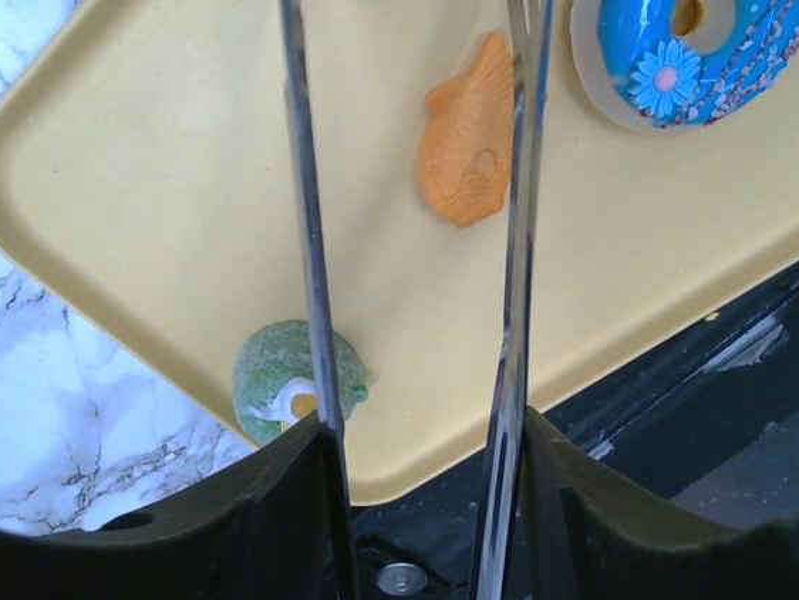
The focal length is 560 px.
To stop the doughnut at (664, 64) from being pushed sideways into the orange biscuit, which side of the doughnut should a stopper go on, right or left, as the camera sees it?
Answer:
Left
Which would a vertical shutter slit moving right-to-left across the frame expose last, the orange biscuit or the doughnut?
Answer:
The orange biscuit
